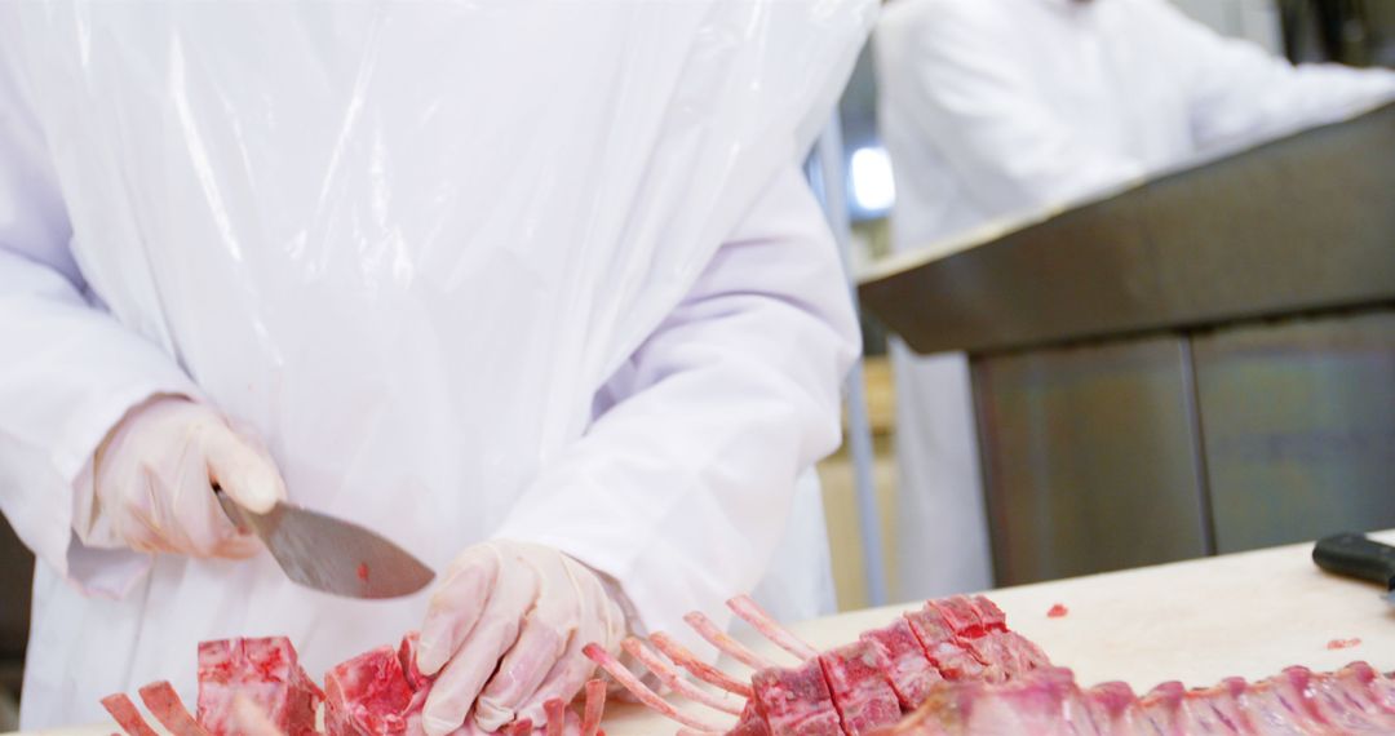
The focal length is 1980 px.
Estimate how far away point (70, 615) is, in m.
1.457
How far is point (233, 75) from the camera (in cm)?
135.7
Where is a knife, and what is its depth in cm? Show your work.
Pixel: (331, 553)
Edge pixels: (213, 491), (423, 585)
Size in pixels = √((423 − 213)² + (585 − 491)²) = 230 px
Real size ≈ 14.4 cm
Depth = focal length × real size / size in pixels = 1980 × 14.4 / 230 = 124.0 cm
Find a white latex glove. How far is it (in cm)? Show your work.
Pixel: (175, 483)
Edge pixels: (80, 500), (275, 469)
Size in pixels = √((275 − 80)² + (500 − 469)²) = 197 px
Real size ≈ 13.0 cm
Depth = focal length × real size / size in pixels = 1980 × 13.0 / 197 = 130.7 cm
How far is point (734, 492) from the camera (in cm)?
136.0
